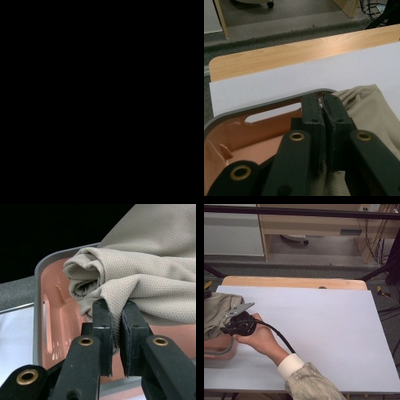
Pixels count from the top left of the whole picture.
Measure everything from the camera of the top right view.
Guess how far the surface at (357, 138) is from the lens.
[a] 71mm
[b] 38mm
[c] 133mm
a
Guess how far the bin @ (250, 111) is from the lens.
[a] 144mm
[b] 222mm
b
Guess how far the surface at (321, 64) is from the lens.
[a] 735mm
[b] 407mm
b
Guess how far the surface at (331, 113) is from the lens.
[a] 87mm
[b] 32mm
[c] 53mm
a
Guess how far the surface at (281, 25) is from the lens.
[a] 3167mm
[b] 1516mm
b
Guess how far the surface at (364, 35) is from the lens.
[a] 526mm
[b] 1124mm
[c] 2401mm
a
